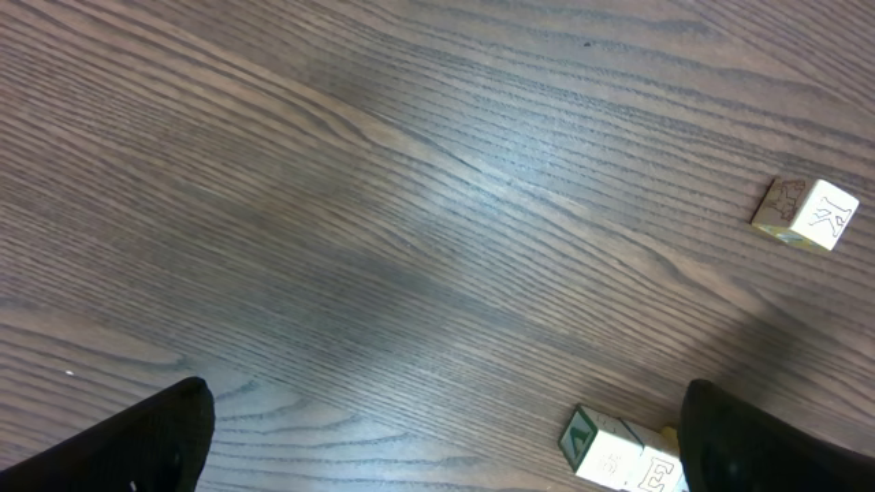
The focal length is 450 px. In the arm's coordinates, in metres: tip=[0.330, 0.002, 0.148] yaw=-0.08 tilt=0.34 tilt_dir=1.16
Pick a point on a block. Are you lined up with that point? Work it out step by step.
Block: at (807, 211)
Where the gripper would land: (406, 269)
Offset right in the image ≈ 0.213 m
Offset up in the image ≈ 0.036 m
Image right, in the arm's axes = (cos(yaw), sin(yaw)) = (cos(-0.08), sin(-0.08)) = (0.997, -0.080)
Image up, in the arm's axes = (-sin(yaw), cos(yaw)) = (0.080, 0.997)
Move = offset right × image right + offset up × image up = 0.213 × (0.997, -0.080) + 0.036 × (0.080, 0.997) = (0.215, 0.019) m
Goal = tip + move = (0.330, 0.002) + (0.215, 0.019) = (0.545, 0.021) m
Distance to move = √(0.215² + 0.019²) = 0.216 m
Lined up (within 0.02 m)? 0.216 ≥ 0.02, so no
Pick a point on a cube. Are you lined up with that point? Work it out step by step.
Cube: at (658, 473)
Where the gripper would land: (406, 269)
Offset right in the image ≈ 0.143 m
Offset up in the image ≈ -0.115 m
Image right, in the arm's axes = (cos(yaw), sin(yaw)) = (cos(-0.08), sin(-0.08)) = (0.997, -0.080)
Image up, in the arm's axes = (-sin(yaw), cos(yaw)) = (0.080, 0.997)
Move = offset right × image right + offset up × image up = 0.143 × (0.997, -0.080) + (-0.115) × (0.080, 0.997) = (0.133, -0.126) m
Goal = tip + move = (0.330, 0.002) + (0.133, -0.126) = (0.463, -0.124) m
Distance to move = √(0.133² + (-0.126)²) = 0.183 m
Lined up (within 0.02 m)? 0.183 ≥ 0.02, so no
